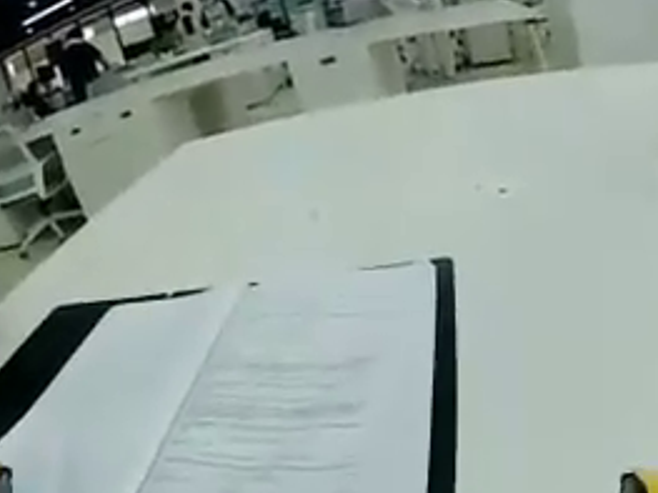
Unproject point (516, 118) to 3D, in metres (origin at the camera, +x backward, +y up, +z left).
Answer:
(-0.803, 0.207, -0.306)

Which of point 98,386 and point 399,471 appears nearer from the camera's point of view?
point 399,471

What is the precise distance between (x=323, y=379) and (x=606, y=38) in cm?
275.5

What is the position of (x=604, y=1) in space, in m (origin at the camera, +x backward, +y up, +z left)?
(-2.272, 1.274, -1.447)

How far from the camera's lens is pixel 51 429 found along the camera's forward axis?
394 mm

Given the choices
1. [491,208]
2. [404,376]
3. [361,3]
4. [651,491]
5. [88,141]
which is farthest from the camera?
[361,3]

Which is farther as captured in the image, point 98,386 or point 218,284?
point 218,284

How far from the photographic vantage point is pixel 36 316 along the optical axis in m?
0.61

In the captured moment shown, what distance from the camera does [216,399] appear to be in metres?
0.38

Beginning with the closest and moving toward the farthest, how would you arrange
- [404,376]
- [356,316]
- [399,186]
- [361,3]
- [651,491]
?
[651,491], [404,376], [356,316], [399,186], [361,3]

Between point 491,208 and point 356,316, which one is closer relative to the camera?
point 356,316

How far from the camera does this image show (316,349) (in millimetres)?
404

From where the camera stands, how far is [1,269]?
2971 millimetres

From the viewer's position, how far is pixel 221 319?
480mm

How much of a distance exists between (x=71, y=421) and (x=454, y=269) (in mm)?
367

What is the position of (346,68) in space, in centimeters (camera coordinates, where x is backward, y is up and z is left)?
(-240.1, 84.0, -8.8)

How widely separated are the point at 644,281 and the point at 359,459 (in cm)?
27.3

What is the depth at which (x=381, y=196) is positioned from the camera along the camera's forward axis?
25.95 inches

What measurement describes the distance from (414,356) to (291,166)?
55.5cm

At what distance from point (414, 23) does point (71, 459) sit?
8.814 feet

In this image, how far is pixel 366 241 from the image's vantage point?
564 mm

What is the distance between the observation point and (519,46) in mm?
4427

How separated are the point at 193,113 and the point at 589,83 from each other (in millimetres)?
2598
